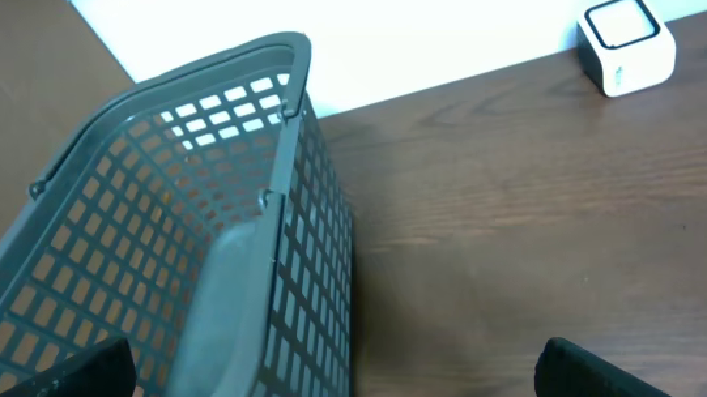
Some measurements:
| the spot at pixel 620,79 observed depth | 594 millimeters |
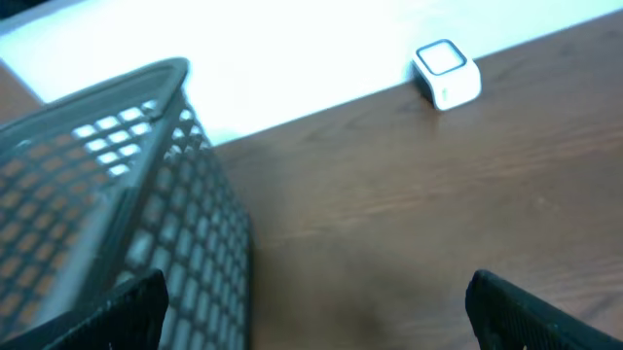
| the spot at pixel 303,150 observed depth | 640 millimeters |
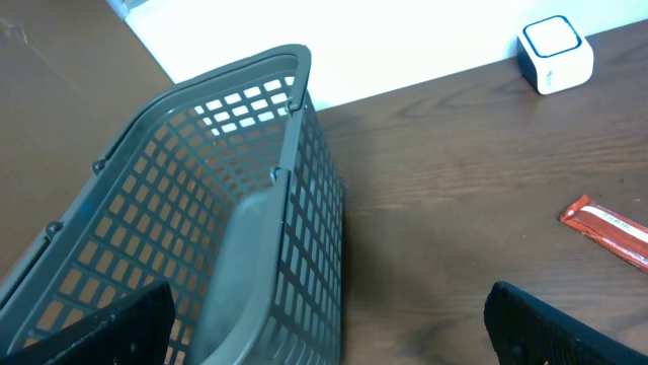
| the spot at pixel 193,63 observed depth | 781 millimeters |
